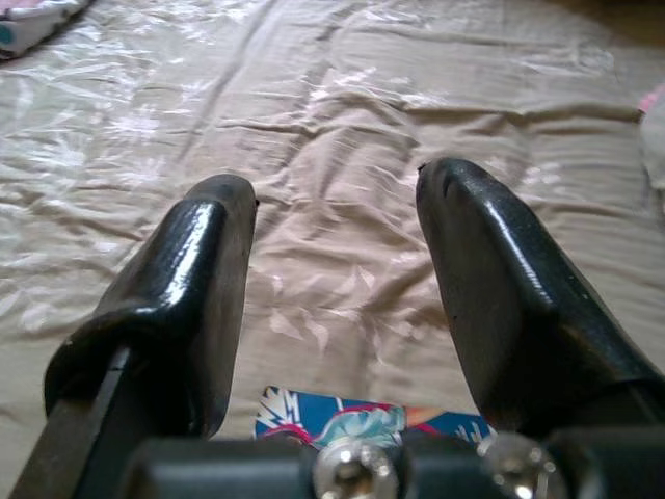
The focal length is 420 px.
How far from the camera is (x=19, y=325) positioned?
40.8 cm

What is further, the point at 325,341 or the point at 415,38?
the point at 415,38

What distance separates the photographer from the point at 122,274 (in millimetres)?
68

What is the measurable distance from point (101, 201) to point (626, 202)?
623 millimetres

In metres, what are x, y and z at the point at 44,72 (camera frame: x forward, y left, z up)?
(0.683, 0.473, 0.290)

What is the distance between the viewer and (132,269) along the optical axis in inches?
2.65

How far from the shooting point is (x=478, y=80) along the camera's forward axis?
61.9 cm

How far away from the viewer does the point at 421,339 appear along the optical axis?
383 mm

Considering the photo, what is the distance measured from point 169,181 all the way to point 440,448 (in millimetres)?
532

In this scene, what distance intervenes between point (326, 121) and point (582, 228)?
1.143ft

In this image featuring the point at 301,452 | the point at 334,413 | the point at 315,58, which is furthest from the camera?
the point at 315,58

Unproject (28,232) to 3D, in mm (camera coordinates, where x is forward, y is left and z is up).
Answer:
(482, 353, 16)

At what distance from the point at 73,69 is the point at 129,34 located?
125 mm

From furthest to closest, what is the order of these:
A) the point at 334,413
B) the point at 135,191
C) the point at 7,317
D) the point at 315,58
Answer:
1. the point at 315,58
2. the point at 135,191
3. the point at 7,317
4. the point at 334,413

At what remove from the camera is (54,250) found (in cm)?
46.4

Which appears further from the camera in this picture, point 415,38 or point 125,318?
point 415,38

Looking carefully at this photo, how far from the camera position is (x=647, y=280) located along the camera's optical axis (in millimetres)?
408

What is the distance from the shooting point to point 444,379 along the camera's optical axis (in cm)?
36.0

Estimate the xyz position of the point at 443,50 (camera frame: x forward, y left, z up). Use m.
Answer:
(0.669, -0.186, 0.320)

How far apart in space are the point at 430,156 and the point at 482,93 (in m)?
0.157

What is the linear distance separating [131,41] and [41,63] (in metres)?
0.151

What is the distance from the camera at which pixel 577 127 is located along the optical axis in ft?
1.790

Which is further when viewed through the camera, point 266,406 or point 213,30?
point 213,30
